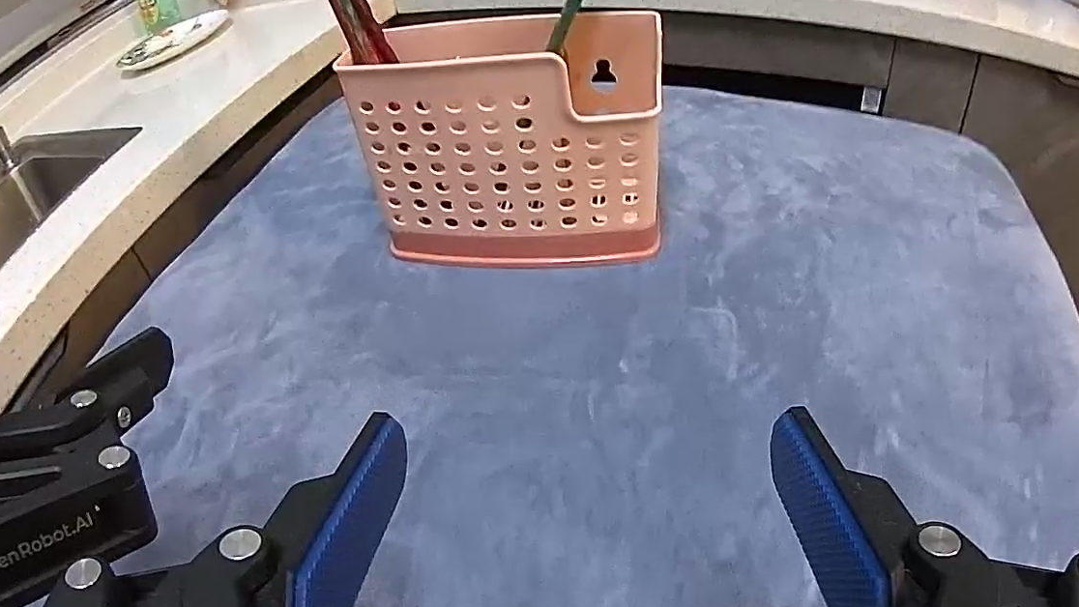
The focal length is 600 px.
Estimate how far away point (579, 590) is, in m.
0.24
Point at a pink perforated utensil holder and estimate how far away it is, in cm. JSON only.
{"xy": [501, 153], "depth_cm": 33.6}
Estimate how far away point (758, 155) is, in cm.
47.5
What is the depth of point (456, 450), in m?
0.29
